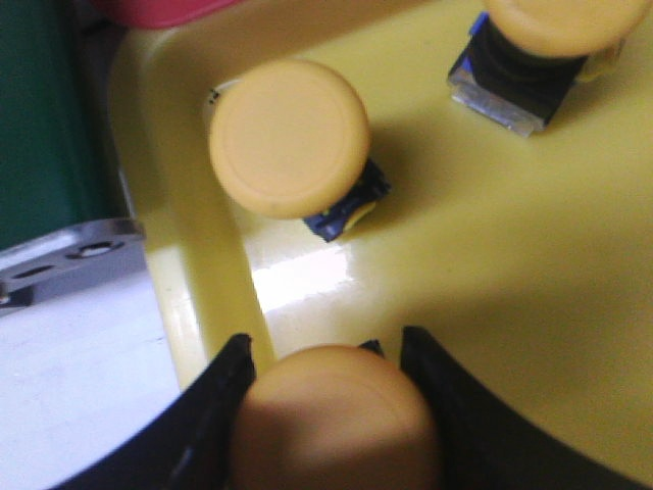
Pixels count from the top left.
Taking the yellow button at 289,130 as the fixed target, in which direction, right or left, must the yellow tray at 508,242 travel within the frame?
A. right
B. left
B. left
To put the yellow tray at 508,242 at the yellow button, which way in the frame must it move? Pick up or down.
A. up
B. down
A. up
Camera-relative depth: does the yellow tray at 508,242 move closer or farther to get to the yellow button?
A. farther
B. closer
B. closer
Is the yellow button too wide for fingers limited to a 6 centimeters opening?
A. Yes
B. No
B. No
